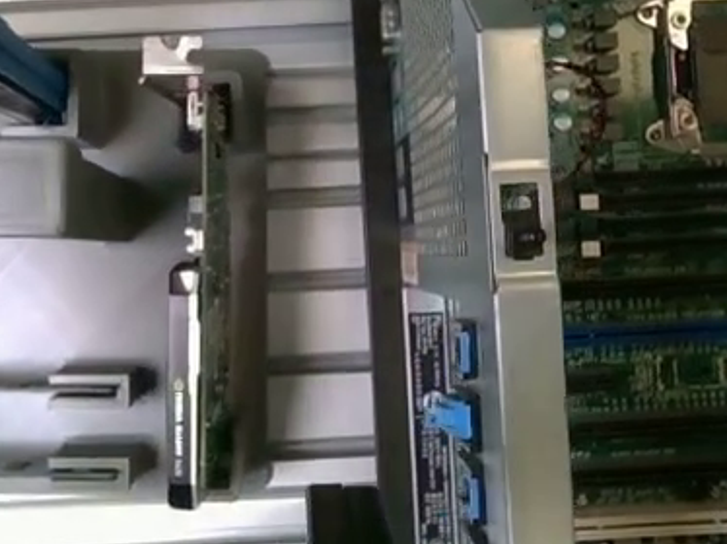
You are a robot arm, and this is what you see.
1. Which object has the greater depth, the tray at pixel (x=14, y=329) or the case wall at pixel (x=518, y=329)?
tray
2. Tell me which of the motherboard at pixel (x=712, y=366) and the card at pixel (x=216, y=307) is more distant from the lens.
motherboard
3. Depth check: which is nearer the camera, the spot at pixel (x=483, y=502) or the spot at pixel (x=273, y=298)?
spot at pixel (x=483, y=502)
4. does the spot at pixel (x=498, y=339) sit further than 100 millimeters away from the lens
Yes.
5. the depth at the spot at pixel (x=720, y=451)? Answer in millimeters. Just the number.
366
